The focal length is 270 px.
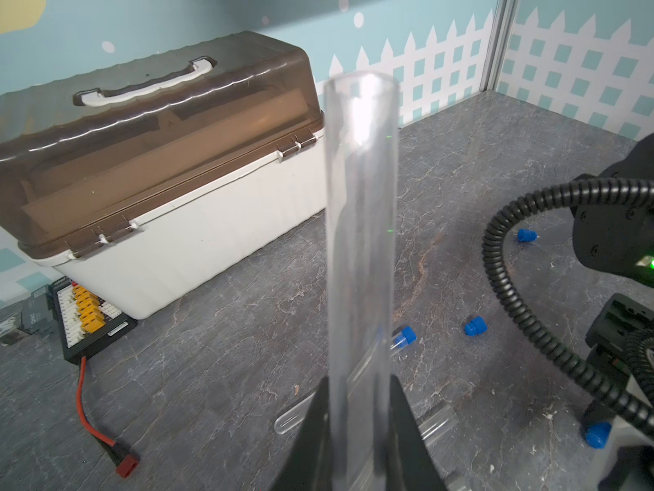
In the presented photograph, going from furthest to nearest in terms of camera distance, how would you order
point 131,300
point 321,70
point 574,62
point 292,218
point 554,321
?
point 574,62 → point 321,70 → point 292,218 → point 131,300 → point 554,321

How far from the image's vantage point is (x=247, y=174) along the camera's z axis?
332mm

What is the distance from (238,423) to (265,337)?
0.081 metres

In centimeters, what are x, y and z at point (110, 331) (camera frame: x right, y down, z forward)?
(-25.2, 9.4, 35.8)

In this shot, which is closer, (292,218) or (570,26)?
(292,218)

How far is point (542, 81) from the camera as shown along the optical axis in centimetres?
60.1

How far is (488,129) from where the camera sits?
553 mm

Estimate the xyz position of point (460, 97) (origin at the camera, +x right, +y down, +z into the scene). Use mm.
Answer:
(367, -380, 706)

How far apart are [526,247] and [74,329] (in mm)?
580

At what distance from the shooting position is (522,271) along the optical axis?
32.6cm

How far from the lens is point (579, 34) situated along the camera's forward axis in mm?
507

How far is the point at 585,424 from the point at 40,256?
50.3 cm

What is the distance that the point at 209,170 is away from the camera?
314mm

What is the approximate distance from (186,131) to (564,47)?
0.771 m

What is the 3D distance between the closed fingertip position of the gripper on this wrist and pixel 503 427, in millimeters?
228

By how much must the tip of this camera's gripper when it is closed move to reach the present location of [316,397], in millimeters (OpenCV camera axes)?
(-14, -13, -26)

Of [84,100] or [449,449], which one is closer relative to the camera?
[449,449]

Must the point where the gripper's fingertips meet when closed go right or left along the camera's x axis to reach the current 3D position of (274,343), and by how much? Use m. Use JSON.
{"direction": "left", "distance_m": 0.070}

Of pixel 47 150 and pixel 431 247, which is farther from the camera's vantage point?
pixel 431 247

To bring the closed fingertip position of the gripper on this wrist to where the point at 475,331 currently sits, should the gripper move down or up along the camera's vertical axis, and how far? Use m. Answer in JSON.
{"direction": "down", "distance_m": 0.039}

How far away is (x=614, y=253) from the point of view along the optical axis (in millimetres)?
131

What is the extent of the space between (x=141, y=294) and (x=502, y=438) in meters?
0.401

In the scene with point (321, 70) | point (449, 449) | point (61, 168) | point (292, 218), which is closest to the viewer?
point (449, 449)

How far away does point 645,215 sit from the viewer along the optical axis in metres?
0.115

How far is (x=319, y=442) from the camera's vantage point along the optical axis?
60 millimetres

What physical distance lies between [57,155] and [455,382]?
0.400 meters

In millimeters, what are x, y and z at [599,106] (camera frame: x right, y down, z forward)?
(593, -282, 522)
